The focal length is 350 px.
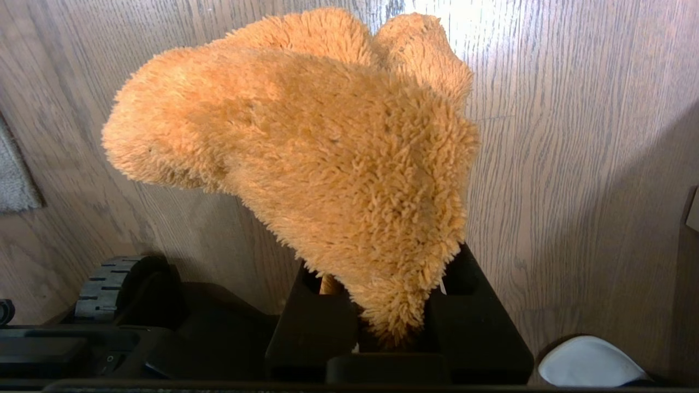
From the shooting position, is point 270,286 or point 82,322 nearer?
point 82,322

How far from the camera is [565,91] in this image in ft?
1.322

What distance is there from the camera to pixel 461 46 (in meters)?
0.394

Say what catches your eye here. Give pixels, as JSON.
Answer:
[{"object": "cloth", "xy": [306, 153]}]

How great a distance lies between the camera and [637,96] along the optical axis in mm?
399

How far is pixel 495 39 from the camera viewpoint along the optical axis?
388 mm

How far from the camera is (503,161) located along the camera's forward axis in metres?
0.440

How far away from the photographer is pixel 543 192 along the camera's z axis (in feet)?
1.476

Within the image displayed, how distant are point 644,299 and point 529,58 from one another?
40.0 cm

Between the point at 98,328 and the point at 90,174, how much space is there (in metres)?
0.220

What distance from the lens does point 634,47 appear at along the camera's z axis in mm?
381

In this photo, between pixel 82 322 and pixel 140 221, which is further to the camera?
pixel 140 221

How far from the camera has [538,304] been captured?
20.28 inches

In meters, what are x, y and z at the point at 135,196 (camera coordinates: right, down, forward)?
(-0.301, 0.006, 0.496)

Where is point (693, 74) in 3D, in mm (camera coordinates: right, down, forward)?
(388, -130, 387)

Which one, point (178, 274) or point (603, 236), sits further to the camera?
point (178, 274)

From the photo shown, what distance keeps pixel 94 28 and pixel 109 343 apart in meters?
0.360

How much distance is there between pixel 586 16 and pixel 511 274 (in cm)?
33.2
